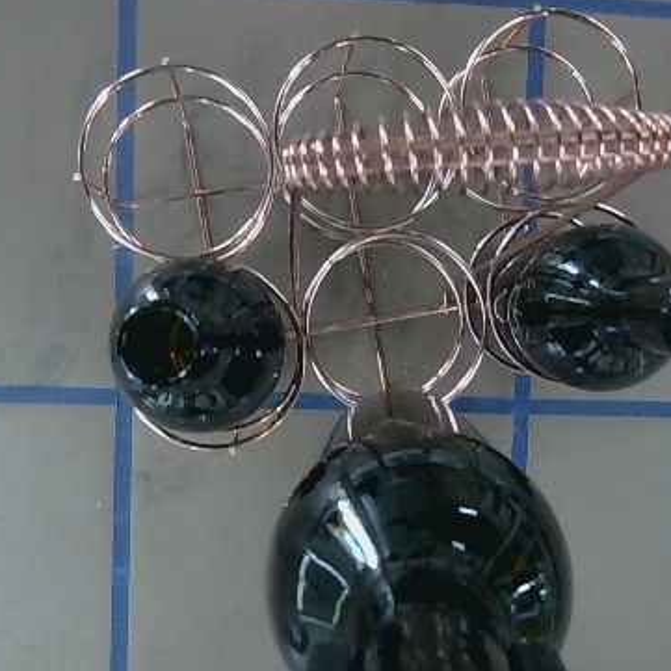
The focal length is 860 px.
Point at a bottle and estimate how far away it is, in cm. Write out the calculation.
Pixel: (595, 303)
Endpoints: (622, 225), (622, 385)
Apparent span = 385 - 225 = 160 px
Physical span ≈ 6.6 cm
Depth = focal length · physical span / apparent span = 860 · 6.6 / 160 = 35.5 cm
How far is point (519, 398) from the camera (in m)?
0.52
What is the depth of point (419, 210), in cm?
49.7
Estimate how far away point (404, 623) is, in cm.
15.0
